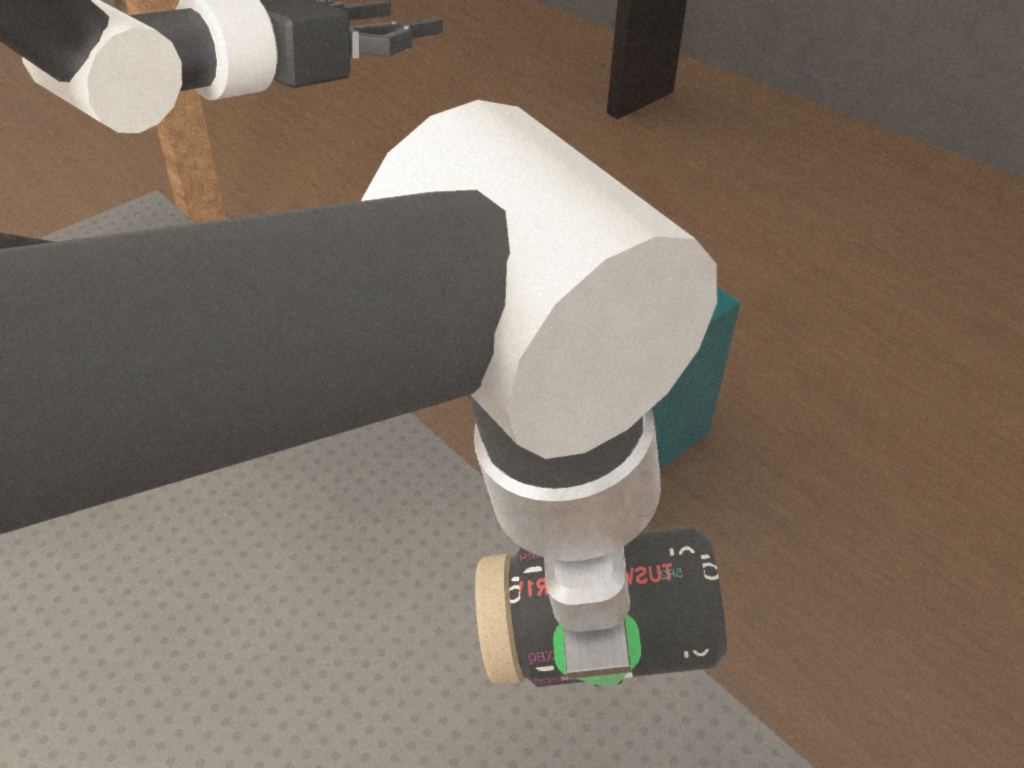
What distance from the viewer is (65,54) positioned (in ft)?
2.075

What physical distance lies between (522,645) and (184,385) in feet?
0.849

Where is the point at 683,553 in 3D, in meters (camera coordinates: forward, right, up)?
(0.439, 0.073, -0.072)

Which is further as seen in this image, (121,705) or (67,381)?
(121,705)

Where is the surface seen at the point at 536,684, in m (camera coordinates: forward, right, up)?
(0.450, 0.011, -0.132)

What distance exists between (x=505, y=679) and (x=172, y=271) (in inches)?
11.22

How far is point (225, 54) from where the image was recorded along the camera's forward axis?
0.712m

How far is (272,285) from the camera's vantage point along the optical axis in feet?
0.757

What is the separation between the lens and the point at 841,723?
1346 mm

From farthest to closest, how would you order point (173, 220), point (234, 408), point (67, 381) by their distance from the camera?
point (173, 220)
point (234, 408)
point (67, 381)

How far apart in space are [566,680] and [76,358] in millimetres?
301

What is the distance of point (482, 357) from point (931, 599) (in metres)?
1.396

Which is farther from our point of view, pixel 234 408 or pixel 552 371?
pixel 552 371

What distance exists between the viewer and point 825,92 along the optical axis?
2.447m

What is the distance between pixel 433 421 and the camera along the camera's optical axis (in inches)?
67.23

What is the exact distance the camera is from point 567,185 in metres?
0.284

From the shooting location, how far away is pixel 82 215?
6.842 ft
